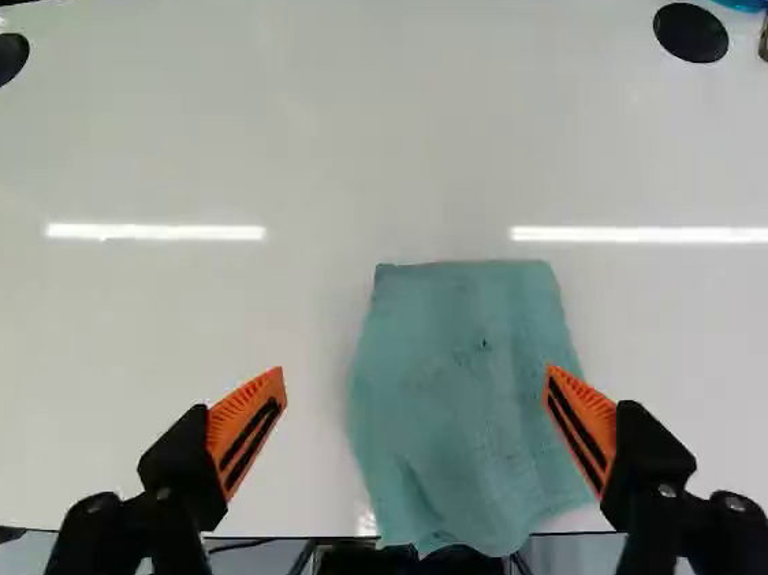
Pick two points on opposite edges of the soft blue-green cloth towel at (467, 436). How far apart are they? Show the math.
Real size ~ 21.7 cm
Edges: (461, 262), (472, 547)
Size in pixels = sqrt((472 - 461)**2 + (547 - 262)**2) = 285 px
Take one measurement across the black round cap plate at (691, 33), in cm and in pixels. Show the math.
Real size ~ 9.0 cm
Edges: (655, 15), (726, 50)
Size in pixels = sqrt((726 - 655)**2 + (50 - 15)**2) = 79 px
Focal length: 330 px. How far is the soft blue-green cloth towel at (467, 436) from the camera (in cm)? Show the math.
Distance = focal length * real size / size in pixels = 330 * 21.7 / 285 = 25.1 cm
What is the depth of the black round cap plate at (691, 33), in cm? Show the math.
Distance = focal length * real size / size in pixels = 330 * 9.0 / 79 = 37.6 cm
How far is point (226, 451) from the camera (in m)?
0.12
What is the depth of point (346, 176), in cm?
33.0
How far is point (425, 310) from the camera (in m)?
0.27
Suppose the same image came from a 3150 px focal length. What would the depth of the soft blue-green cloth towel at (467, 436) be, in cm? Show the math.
Distance = focal length * real size / size in pixels = 3150 * 21.7 / 285 = 239.8 cm
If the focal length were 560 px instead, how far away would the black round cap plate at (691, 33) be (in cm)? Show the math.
Distance = focal length * real size / size in pixels = 560 * 9.0 / 79 = 63.8 cm
